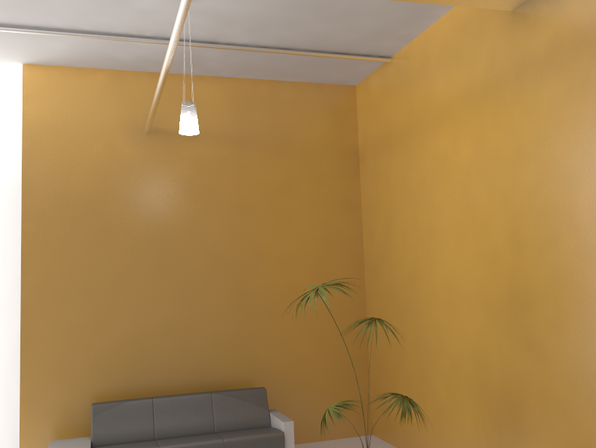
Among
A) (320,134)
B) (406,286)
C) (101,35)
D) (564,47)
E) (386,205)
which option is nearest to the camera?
(564,47)

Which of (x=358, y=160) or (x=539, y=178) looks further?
(x=358, y=160)

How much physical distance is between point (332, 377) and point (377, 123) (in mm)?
3190

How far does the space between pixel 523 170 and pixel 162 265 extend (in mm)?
4267

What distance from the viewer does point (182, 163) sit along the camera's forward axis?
304 inches

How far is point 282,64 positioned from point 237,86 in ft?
2.40

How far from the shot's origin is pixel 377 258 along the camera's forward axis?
7.88 m

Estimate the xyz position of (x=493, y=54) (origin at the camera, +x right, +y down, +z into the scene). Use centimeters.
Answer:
(169, -147, 550)

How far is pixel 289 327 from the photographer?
792 cm

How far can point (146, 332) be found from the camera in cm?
743

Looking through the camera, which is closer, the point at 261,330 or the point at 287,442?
the point at 287,442

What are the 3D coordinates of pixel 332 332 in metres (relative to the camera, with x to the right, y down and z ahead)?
(0.44, 1.36, 8.08)

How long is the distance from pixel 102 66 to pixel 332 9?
9.65 ft

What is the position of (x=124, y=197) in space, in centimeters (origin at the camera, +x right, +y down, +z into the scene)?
(-200, -31, 750)

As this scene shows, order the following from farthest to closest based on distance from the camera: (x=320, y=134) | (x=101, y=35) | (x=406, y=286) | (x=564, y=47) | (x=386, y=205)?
(x=320, y=134)
(x=386, y=205)
(x=406, y=286)
(x=101, y=35)
(x=564, y=47)

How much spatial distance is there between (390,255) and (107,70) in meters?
3.96

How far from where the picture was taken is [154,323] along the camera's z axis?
24.5ft

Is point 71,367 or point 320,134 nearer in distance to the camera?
point 71,367

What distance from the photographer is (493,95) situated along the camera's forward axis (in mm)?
5510

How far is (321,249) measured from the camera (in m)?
8.14

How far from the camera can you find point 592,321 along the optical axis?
442cm

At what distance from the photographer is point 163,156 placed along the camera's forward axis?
7.68 metres

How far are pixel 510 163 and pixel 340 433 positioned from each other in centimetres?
427
